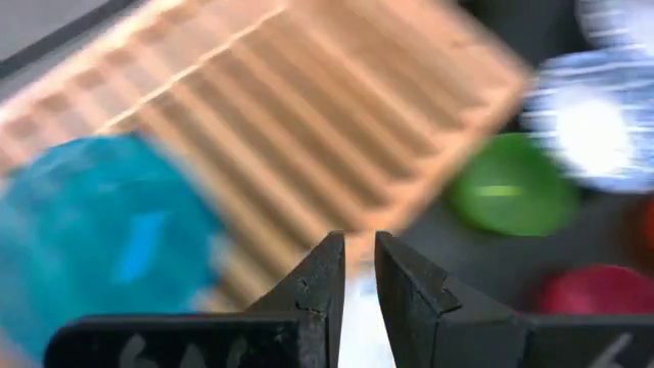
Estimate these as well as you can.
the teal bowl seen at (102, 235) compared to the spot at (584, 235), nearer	teal bowl seen at (102, 235)
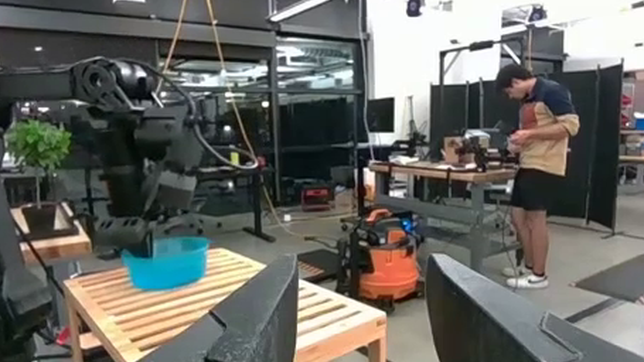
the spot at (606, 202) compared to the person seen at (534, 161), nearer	person seen at (534, 161)
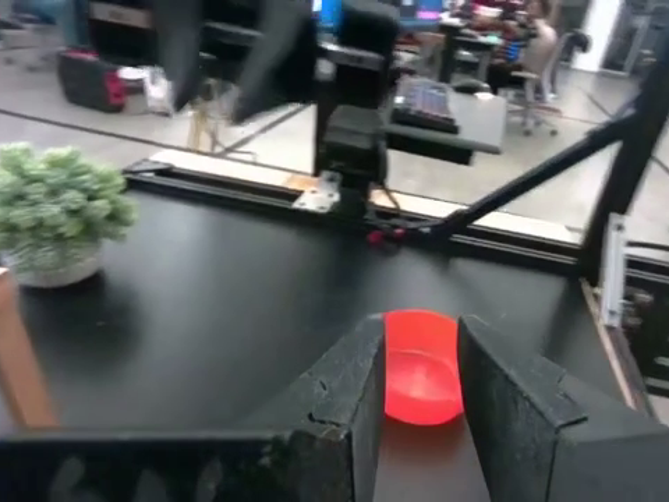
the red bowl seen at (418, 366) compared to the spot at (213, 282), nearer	red bowl seen at (418, 366)
